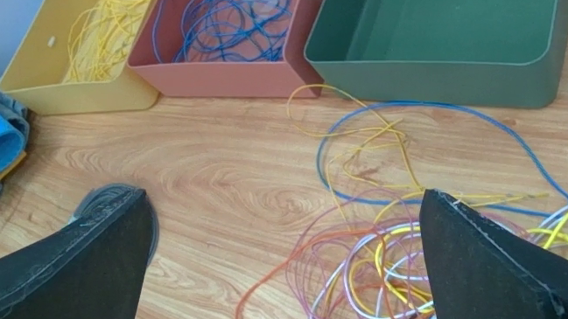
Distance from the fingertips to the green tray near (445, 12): 37.6cm.
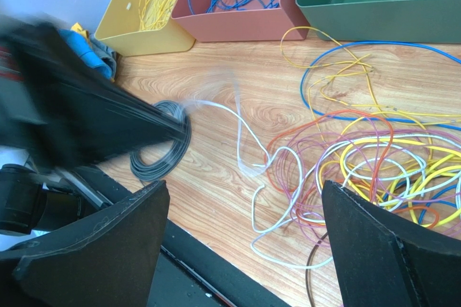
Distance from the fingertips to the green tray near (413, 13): 21.8cm.
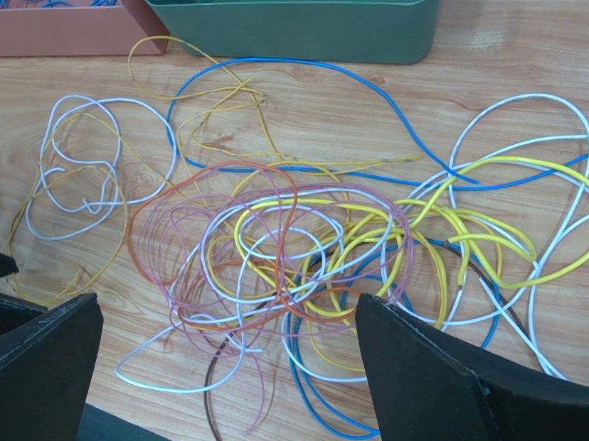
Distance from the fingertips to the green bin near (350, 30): 20.5cm.
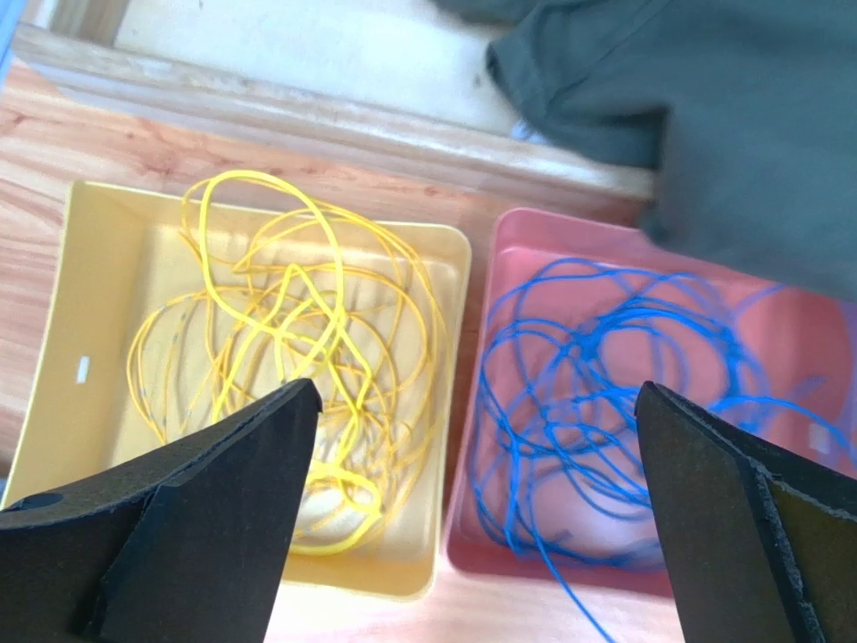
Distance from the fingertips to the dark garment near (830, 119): 19.5cm.
